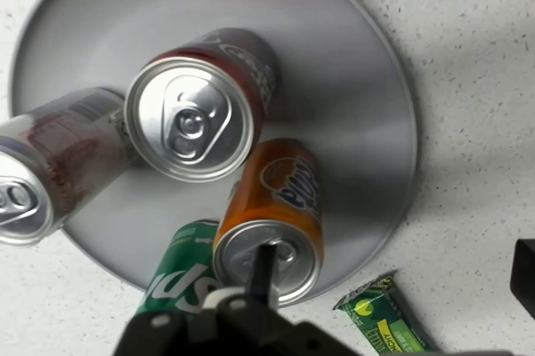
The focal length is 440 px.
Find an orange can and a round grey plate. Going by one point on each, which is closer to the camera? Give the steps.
Orange can: at (274, 209), depth ≈ 21.3 cm
Round grey plate: at (343, 108), depth ≈ 28.4 cm
Comparison: 21.3 < 28.4
Closer to the camera: orange can
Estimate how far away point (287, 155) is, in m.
0.271
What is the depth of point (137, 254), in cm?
34.2
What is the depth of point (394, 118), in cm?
28.1
